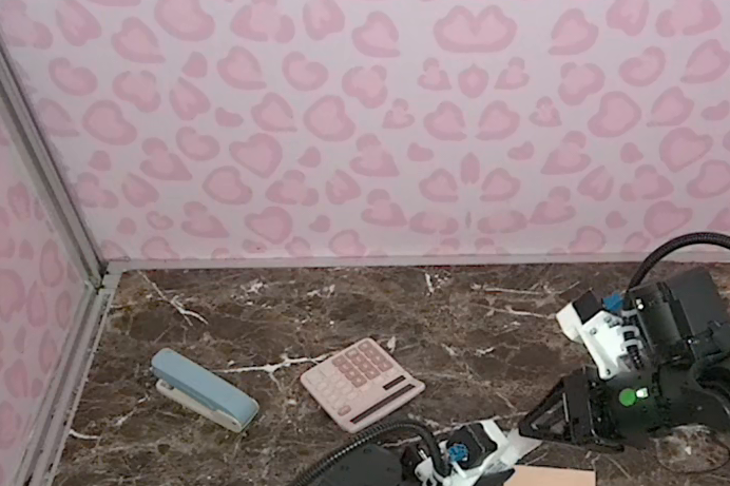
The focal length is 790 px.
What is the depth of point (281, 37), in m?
0.992
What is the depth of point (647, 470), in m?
0.999
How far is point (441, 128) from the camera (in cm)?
108.8
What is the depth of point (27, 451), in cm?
108.2
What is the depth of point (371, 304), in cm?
118.1
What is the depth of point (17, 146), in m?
1.060
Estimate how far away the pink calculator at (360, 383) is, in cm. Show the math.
True size ≈ 12.0 cm
Edge pixels: (320, 405), (399, 361)
Apparent size = √((399 − 320)² + (405 − 361)²) = 90 px
Distance from the camera = focal length × true size / apparent size = 790 × 12.0 / 90 = 105.3 cm
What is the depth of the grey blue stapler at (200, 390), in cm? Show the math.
True size ≈ 16.6 cm
Edge pixels: (148, 359), (253, 422)
Apparent size = √((253 − 148)² + (422 − 359)²) = 122 px
Distance from the camera = focal length × true size / apparent size = 790 × 16.6 / 122 = 107.5 cm
